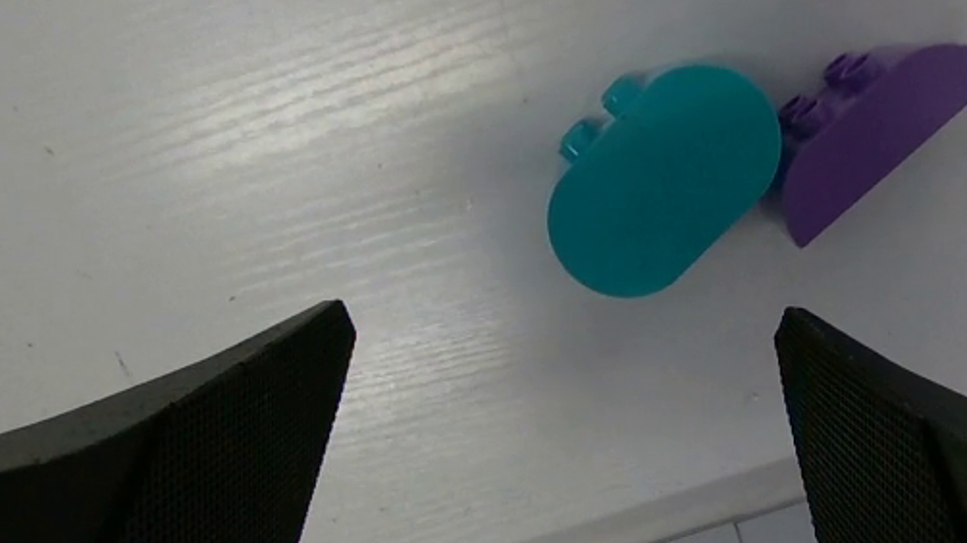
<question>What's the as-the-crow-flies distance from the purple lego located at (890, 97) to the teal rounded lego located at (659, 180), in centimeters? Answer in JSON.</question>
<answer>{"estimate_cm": 5.6}</answer>
